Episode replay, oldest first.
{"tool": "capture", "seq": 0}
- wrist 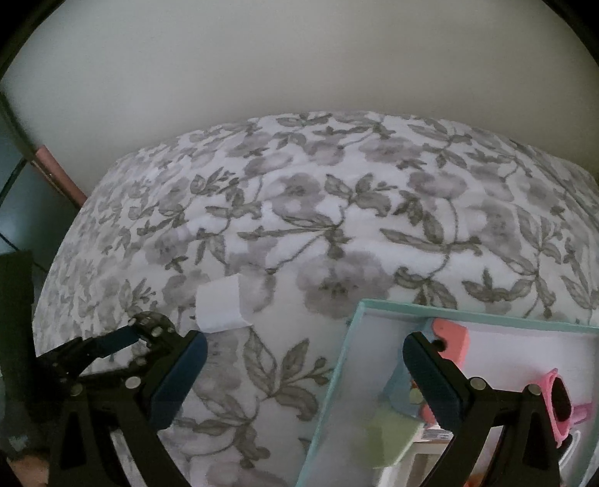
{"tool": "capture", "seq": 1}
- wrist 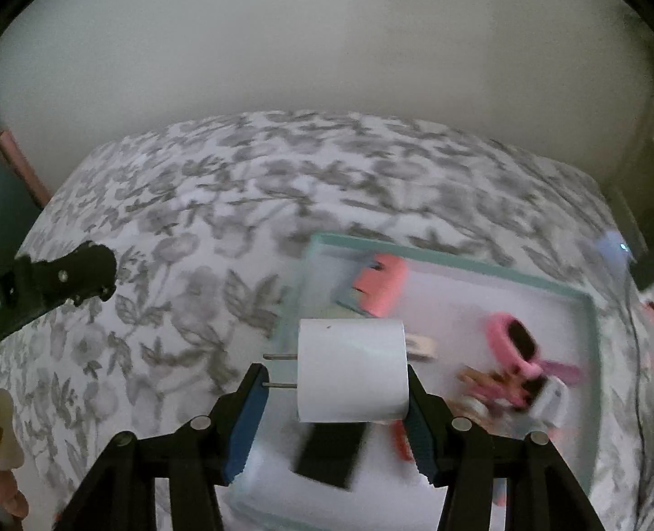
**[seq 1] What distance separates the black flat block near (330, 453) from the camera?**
Estimated at 5.8 in.

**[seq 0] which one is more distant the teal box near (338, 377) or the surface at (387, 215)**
That's the surface at (387, 215).

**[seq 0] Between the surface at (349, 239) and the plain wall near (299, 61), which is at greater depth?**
That would be the plain wall near (299, 61).

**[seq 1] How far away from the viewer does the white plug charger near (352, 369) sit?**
3.7 in, roughly.

